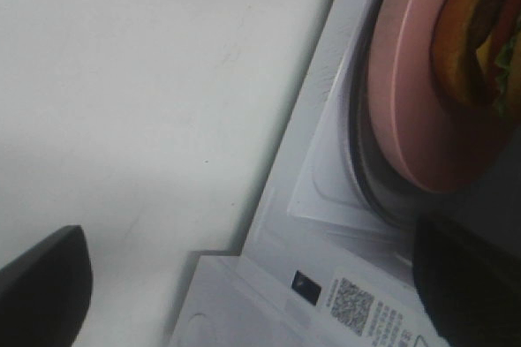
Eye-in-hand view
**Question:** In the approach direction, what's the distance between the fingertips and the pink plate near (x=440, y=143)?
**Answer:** 21.0 centimetres

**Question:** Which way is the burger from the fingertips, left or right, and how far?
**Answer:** 15.8 centimetres to the right

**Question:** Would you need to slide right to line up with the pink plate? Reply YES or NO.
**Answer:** YES

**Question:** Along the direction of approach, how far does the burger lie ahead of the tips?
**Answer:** 19.0 centimetres

